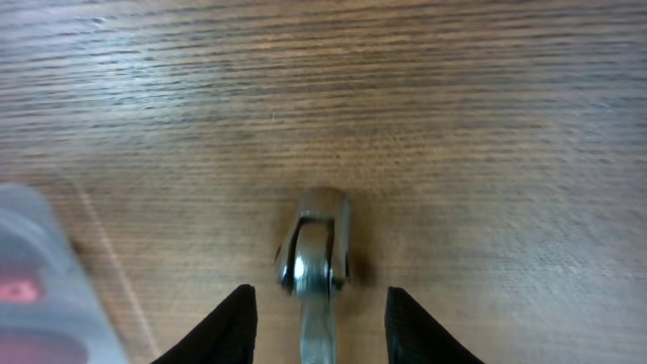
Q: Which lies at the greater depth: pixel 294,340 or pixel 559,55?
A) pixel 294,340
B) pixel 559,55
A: A) pixel 294,340
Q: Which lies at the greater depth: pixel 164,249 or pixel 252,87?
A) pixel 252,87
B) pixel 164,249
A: B) pixel 164,249
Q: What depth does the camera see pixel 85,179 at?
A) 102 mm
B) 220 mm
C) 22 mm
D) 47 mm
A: A) 102 mm
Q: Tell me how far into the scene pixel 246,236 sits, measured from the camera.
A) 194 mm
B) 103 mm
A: B) 103 mm
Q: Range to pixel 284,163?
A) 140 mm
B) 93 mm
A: B) 93 mm
